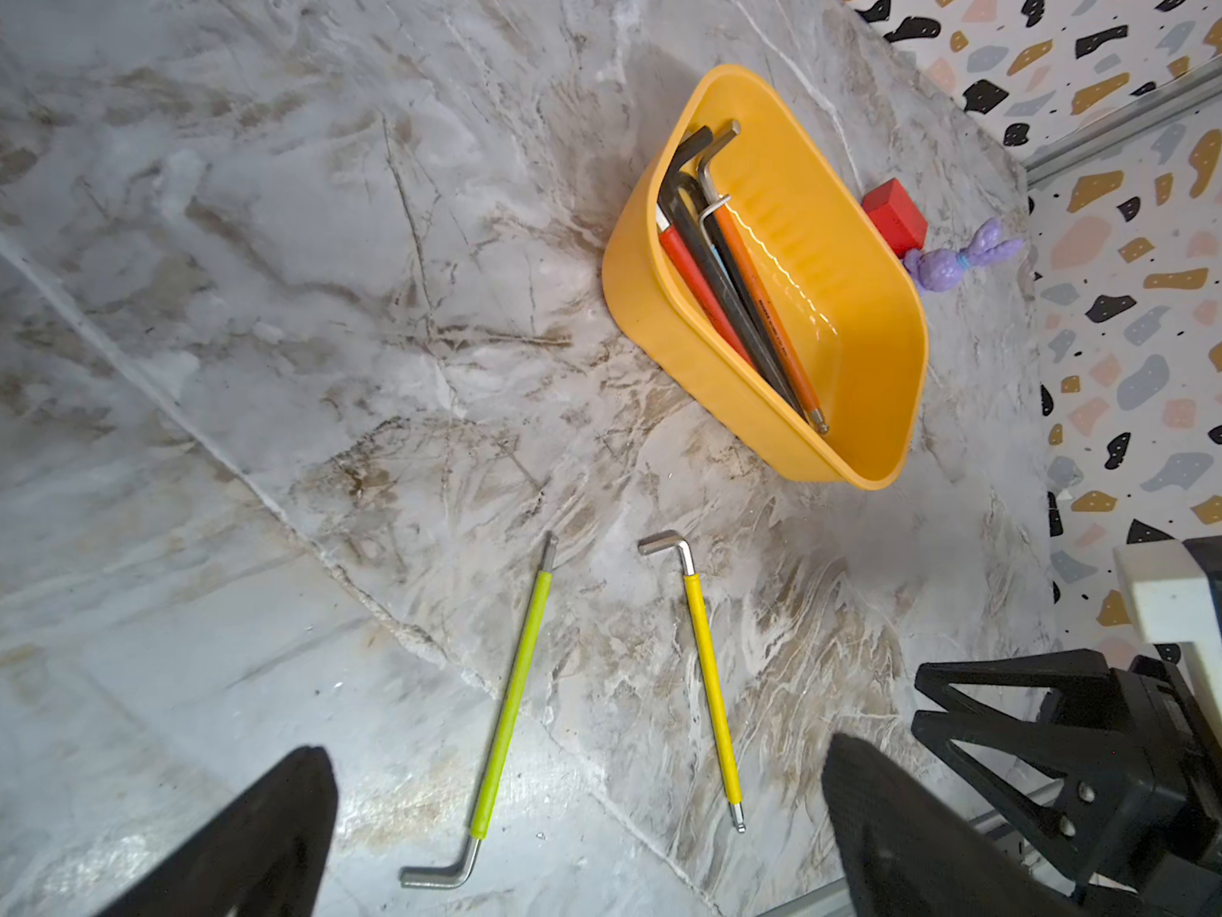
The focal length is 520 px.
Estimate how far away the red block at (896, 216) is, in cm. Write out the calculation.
Real span ~ 6.1 cm
Edge pixels: (877, 188), (917, 248)
Span in pixels = sqrt((917 - 877)**2 + (248 - 188)**2) = 72 px
Distance from the camera = focal length * real span / span in pixels = 520 * 6.1 / 72 = 44.1 cm
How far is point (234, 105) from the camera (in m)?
0.223
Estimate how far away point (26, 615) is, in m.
0.179
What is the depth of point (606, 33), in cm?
33.1
